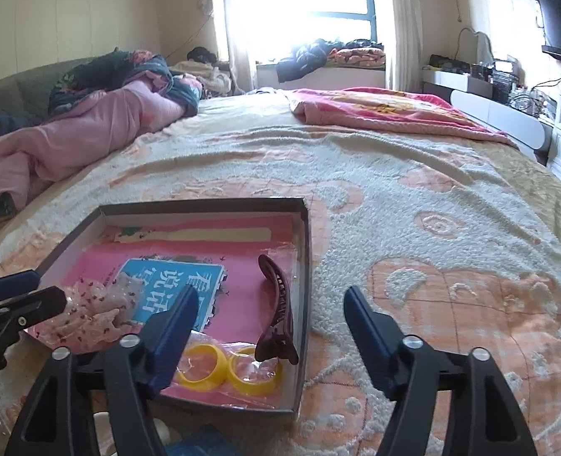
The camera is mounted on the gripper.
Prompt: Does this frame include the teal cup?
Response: no

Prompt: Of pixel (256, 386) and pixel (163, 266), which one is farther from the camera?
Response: pixel (163, 266)

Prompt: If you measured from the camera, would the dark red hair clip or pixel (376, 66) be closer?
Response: the dark red hair clip

